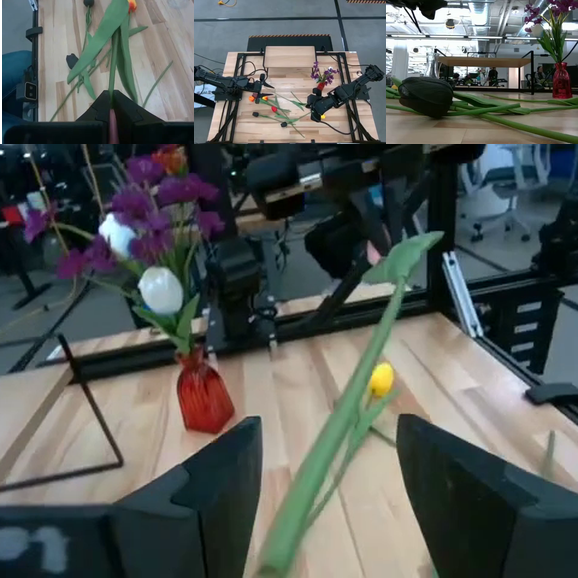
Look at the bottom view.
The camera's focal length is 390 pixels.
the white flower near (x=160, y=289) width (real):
3.6 centimetres
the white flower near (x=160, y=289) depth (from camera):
35.4 centimetres
